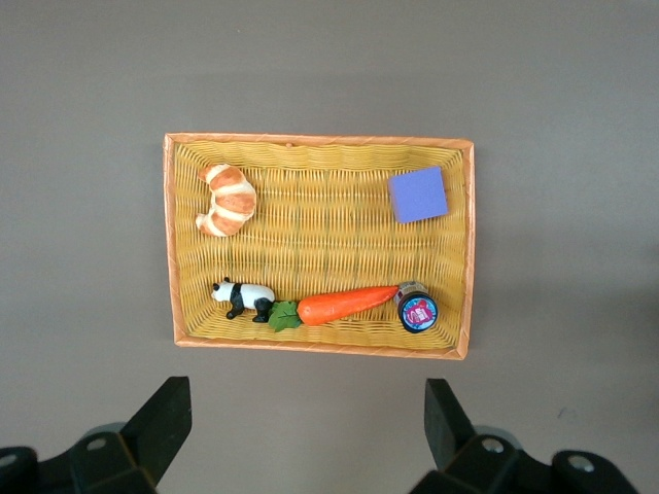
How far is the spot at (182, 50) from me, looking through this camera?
Roughly 557 millimetres from the viewpoint.

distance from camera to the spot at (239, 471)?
Estimated at 627 millimetres.

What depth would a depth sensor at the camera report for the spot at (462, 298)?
516 millimetres from the camera.

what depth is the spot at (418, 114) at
Approximately 551 millimetres.

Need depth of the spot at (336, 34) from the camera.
544 millimetres or so.

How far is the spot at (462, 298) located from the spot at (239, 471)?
About 441 millimetres, straight-line.

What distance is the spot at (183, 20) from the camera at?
The spot at (183, 20) sits about 552 millimetres away.

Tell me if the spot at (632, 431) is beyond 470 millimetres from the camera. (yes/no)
yes

